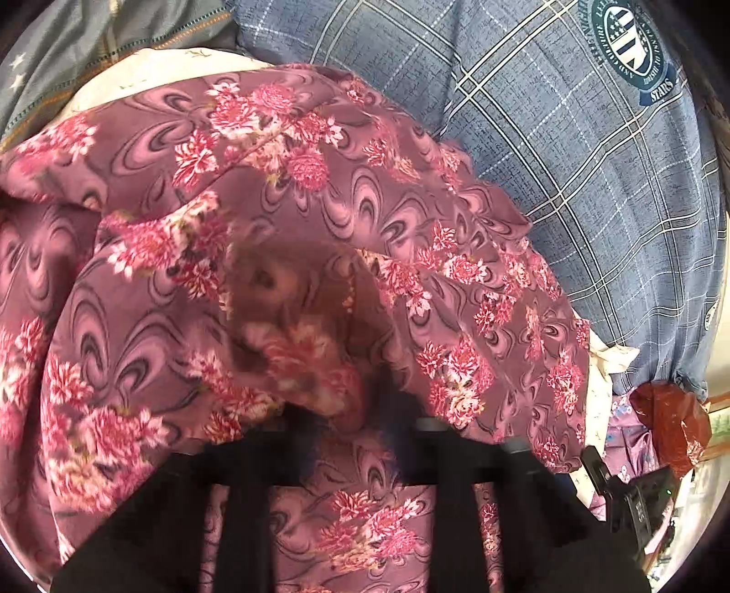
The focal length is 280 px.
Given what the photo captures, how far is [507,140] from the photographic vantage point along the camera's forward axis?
0.663ft

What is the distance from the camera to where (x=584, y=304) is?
0.301 meters

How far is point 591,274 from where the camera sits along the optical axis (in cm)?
26.9

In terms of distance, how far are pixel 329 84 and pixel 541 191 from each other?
22.6 cm

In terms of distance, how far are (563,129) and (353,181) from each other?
22.8 centimetres

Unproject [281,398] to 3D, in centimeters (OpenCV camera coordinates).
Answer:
(-2.6, 3.5, 9.5)

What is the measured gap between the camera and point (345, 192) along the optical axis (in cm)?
13.2

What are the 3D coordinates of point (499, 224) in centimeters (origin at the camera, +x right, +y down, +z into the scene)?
(11.3, -6.0, 19.3)

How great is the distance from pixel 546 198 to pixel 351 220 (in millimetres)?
234

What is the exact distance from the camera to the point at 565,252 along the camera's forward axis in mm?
263

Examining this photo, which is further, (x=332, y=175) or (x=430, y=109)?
(x=430, y=109)

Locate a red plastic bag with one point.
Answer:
(671, 419)

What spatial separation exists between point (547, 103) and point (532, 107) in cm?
1.9

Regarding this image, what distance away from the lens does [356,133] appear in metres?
0.144

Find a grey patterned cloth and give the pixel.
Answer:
(91, 41)

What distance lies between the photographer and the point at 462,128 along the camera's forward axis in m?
0.207

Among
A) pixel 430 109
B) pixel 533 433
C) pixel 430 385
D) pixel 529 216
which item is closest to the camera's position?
pixel 430 385

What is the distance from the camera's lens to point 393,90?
195mm

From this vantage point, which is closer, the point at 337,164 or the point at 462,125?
the point at 337,164

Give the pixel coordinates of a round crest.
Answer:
[629,45]
